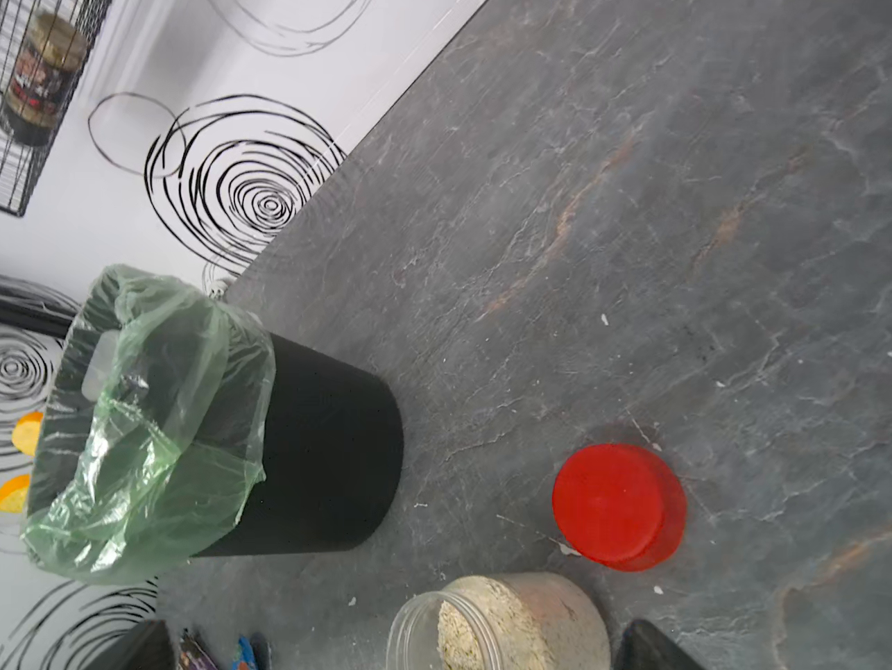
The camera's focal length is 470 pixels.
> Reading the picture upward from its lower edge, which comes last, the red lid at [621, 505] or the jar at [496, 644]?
The red lid
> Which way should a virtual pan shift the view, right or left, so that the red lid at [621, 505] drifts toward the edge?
Left
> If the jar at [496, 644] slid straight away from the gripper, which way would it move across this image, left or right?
Right
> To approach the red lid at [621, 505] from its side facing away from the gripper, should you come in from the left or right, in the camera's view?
Right
